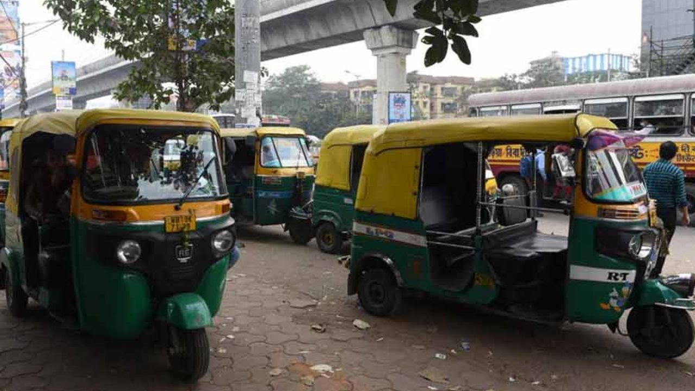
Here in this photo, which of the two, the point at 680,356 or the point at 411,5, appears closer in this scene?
the point at 680,356

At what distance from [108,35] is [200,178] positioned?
16.9ft

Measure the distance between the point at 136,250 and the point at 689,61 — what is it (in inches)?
1043

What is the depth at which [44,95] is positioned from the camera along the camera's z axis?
58.3 meters

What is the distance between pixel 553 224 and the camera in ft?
40.7

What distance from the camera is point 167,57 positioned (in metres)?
8.55

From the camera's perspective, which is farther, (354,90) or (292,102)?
(354,90)

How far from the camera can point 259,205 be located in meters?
10.2

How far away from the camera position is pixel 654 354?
4816 mm

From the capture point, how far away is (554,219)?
1310 cm

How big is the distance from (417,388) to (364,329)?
1314 mm

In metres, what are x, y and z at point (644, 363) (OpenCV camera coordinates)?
(2.37, 1.34, 4.73)

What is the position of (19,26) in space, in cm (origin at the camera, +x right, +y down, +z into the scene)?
(-1779, -918, 3216)

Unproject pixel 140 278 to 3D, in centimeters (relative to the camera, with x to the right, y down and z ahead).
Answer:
(-142, 57, 407)

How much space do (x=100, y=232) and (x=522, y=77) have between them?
50509mm

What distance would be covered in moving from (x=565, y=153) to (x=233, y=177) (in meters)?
6.31

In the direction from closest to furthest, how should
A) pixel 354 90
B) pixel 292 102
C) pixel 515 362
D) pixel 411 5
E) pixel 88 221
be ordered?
pixel 88 221 → pixel 515 362 → pixel 411 5 → pixel 292 102 → pixel 354 90

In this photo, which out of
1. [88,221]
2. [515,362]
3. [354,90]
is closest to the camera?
[88,221]

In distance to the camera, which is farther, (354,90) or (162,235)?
(354,90)

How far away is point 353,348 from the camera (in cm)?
507

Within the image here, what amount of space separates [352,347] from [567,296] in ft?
5.98

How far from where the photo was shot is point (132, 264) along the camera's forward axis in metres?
4.01

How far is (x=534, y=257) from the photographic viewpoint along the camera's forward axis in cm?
495
